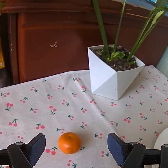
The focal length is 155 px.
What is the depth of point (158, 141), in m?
0.240
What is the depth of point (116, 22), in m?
0.272
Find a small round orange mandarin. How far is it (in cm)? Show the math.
Position in the image: (69, 142)
Opposite edges: (57, 143), (81, 143)
Apparent size = 81 - 57 = 24 px
Real size ≈ 3.3 cm
Depth = focal length * real size / apparent size = 155 * 3.3 / 24 = 21.3 cm
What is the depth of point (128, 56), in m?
0.270
